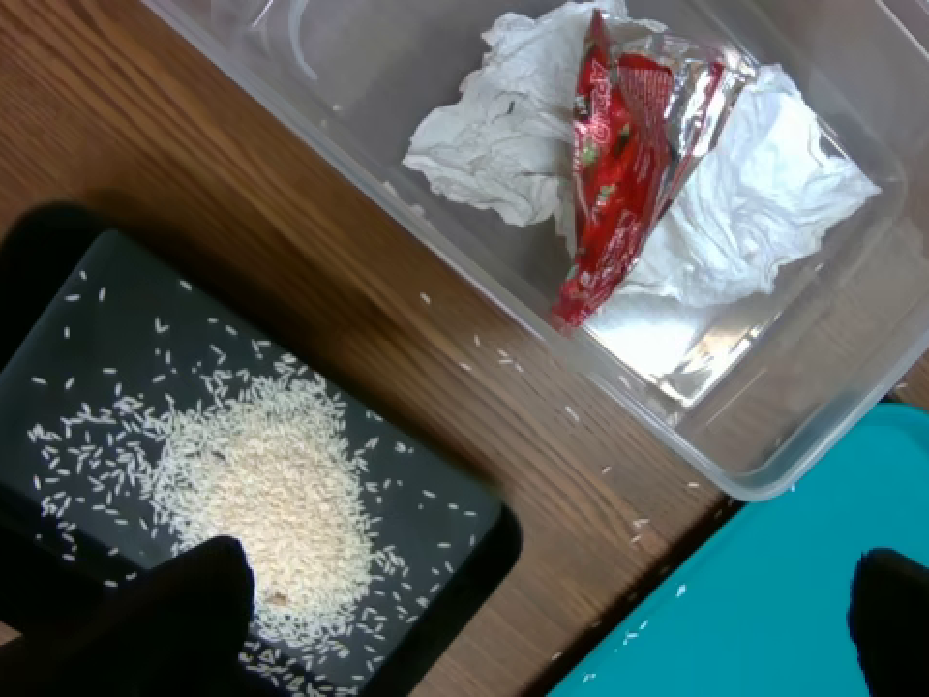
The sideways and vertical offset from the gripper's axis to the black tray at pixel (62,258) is 24 centimeters left and 2 centimeters down.
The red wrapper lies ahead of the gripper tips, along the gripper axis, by 19 centimeters.
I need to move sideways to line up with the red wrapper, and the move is 4 centimeters right.
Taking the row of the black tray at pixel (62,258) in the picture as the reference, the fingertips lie below it.
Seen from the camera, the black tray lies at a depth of 30 centimeters.
